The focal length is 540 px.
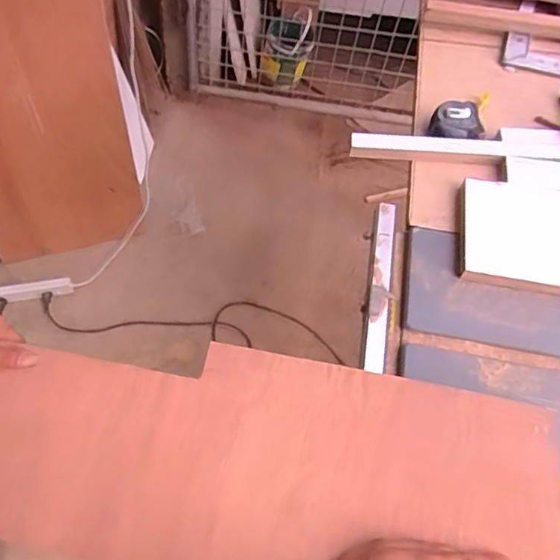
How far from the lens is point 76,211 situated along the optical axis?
1358 mm

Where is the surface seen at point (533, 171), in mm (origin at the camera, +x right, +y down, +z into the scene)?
(337, -146, 785)

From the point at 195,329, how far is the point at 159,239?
294 mm

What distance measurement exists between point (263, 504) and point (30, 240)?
111.0 centimetres

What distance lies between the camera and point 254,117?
75.49 inches

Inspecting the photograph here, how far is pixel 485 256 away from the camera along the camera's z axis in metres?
0.707

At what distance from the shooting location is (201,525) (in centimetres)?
51.1

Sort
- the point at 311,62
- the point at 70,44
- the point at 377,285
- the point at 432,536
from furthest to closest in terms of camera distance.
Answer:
the point at 311,62 → the point at 70,44 → the point at 377,285 → the point at 432,536

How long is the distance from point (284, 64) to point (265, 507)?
1597 millimetres

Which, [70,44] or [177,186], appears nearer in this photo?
[70,44]

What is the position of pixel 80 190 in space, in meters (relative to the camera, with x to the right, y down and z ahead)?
(-0.504, -0.225, 1.317)

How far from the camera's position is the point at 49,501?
0.509 metres

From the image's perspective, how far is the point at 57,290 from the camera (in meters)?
1.408

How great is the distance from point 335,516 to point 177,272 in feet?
3.566

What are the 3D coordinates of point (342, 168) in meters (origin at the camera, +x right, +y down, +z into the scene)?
(0.205, -0.382, 1.913)

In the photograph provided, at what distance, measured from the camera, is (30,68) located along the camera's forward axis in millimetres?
1067

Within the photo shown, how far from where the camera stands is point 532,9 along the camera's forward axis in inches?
38.22

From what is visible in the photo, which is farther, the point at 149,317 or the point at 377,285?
the point at 149,317

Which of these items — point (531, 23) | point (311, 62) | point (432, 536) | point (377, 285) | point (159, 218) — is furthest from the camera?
point (311, 62)

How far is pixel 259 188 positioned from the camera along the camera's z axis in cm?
179.8

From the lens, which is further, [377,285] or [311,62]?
[311,62]

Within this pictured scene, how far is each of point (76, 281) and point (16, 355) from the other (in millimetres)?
922

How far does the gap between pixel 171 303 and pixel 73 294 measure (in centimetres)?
26.9
